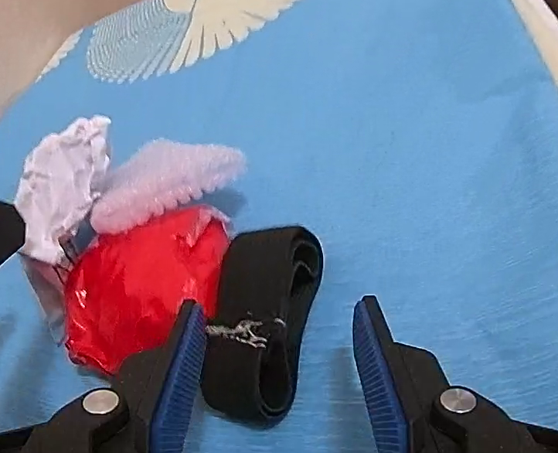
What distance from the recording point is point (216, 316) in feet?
0.47

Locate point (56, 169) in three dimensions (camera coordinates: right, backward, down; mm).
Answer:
(-93, -182, -23)

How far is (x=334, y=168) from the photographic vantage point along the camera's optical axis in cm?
20.2

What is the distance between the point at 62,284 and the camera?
0.585 feet

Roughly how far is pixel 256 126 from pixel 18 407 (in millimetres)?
181

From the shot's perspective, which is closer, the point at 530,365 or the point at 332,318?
the point at 530,365

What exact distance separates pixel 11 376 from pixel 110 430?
0.15 meters

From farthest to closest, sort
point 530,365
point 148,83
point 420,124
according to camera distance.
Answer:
point 148,83
point 420,124
point 530,365

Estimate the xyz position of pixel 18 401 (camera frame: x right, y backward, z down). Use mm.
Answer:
(-113, -175, 78)

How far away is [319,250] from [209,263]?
38 millimetres

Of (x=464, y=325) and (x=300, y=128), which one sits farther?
(x=300, y=128)

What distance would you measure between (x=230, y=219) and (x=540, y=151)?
130 millimetres

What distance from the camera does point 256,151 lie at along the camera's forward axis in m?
0.23

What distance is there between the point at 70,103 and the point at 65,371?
27.0 centimetres

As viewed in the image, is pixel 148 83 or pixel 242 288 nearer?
pixel 242 288

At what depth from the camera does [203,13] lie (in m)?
0.39

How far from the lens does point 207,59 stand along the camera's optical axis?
12.90 inches

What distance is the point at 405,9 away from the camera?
0.27 meters

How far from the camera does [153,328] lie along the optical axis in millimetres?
148

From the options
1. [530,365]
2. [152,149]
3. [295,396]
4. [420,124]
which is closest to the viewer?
[530,365]

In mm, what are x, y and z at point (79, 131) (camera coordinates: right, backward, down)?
(-89, -197, -42)

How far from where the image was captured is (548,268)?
0.422ft

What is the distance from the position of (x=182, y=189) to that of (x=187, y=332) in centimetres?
8.8
